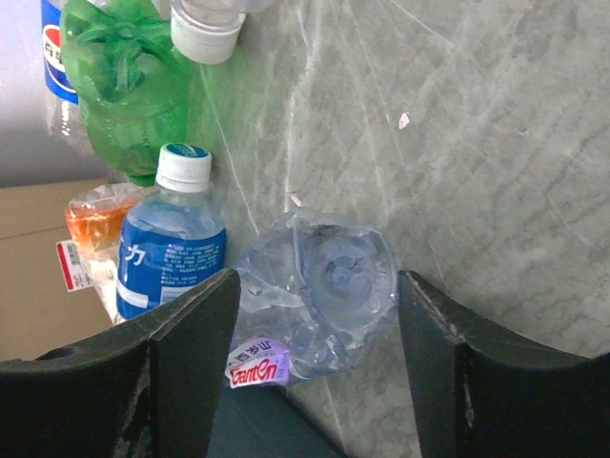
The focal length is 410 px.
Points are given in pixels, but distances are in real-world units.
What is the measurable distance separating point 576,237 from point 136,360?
104 millimetres

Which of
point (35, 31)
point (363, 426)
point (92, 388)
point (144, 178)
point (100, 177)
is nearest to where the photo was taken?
point (92, 388)

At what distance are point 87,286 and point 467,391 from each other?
42.3cm

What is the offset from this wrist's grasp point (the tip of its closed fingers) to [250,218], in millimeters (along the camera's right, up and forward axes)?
(-37, 24, 95)

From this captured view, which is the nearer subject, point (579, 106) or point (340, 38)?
point (579, 106)

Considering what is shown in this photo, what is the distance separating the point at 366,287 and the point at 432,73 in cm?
7.3

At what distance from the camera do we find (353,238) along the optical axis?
144mm

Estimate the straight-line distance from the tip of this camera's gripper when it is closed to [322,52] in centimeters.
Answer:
8.8

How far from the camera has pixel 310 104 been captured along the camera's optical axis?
174 mm

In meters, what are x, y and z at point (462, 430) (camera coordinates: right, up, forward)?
(0.029, -0.038, 0.075)

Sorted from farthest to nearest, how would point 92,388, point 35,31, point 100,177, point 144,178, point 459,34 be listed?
point 100,177 → point 35,31 → point 144,178 → point 459,34 → point 92,388

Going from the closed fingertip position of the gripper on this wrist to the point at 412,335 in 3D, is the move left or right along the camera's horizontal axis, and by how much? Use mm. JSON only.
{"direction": "right", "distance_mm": 27}

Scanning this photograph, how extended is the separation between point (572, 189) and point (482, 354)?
2.18 inches

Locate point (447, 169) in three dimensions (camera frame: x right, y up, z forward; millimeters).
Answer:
(45, 19, 126)

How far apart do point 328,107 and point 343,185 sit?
32 millimetres

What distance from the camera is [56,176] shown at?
495mm

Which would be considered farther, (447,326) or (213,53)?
(213,53)

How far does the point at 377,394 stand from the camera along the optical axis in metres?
0.182

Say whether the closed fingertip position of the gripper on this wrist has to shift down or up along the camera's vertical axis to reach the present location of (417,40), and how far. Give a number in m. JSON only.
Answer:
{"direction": "up", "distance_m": 0.076}

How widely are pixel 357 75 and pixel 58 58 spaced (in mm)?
273

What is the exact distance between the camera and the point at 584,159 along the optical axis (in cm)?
9.4

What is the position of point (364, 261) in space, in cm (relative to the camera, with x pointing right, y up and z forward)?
(2.1, -1.2, 14.4)

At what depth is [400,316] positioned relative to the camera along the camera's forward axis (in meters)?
0.142

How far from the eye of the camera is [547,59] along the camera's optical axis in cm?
9.6

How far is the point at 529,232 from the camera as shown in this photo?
109 millimetres

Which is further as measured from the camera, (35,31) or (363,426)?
(35,31)

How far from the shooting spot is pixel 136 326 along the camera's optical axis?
0.309 feet
